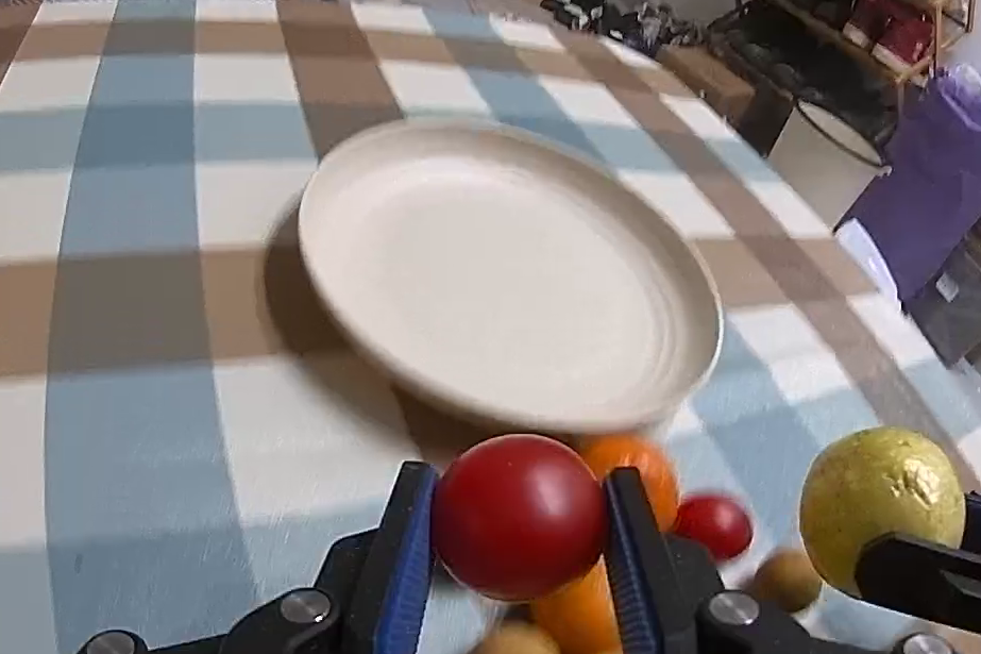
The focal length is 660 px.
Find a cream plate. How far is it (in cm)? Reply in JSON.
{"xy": [493, 268], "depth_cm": 30.4}
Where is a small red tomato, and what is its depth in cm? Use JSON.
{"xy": [711, 518], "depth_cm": 21.5}
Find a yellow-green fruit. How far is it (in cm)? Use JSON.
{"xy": [870, 484], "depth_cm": 14.8}
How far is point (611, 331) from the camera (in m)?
0.30
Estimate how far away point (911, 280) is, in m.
1.34
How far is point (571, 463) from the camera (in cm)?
11.5
